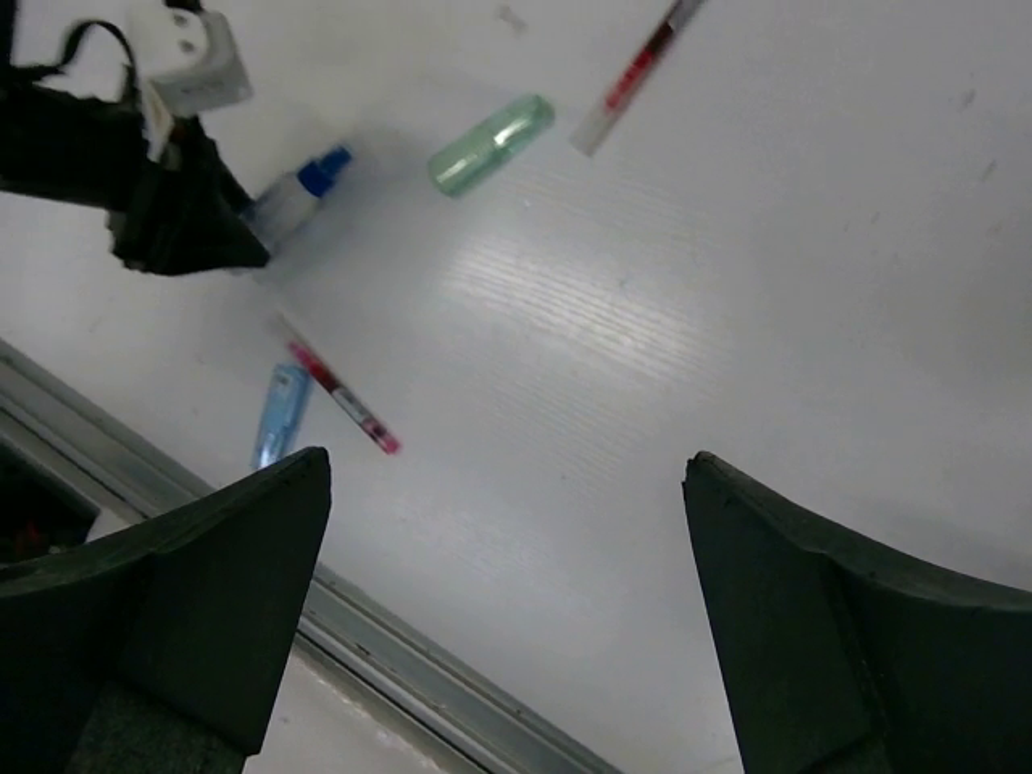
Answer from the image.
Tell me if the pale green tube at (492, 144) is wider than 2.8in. No
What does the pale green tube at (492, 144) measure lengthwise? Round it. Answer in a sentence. It comes to about 4in.
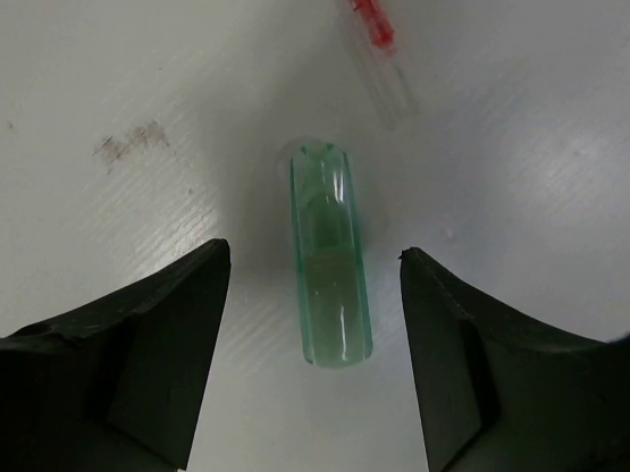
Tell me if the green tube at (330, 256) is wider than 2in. No
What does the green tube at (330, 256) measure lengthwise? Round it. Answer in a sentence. It comes to about 4in.
